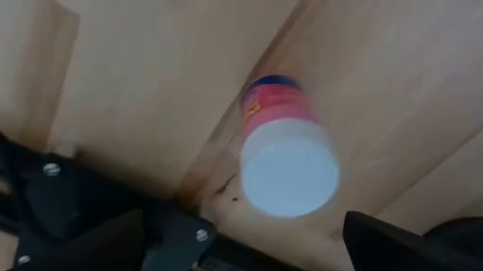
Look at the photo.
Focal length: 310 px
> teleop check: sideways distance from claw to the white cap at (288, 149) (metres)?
Right 0.015 m
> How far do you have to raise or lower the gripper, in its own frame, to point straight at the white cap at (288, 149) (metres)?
Up 0.024 m
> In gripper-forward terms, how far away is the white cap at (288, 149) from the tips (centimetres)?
1.4 cm
